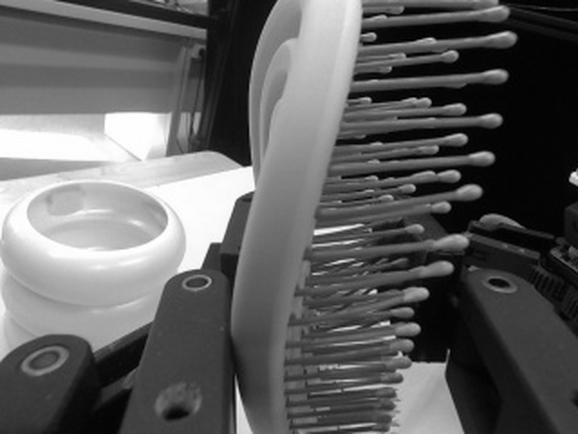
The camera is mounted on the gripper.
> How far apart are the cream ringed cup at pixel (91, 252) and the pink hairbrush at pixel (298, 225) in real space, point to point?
~180 mm
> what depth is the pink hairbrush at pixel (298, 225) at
~59 mm
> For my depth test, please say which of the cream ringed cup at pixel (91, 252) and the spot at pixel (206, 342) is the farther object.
the cream ringed cup at pixel (91, 252)
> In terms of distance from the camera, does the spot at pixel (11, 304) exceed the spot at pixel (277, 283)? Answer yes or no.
yes
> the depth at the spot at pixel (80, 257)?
~200 mm
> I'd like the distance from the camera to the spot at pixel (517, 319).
~64 mm
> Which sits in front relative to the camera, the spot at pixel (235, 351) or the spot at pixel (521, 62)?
the spot at pixel (235, 351)
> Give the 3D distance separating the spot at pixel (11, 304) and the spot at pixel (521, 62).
~1122 mm
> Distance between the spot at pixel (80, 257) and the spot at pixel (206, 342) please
~169 mm
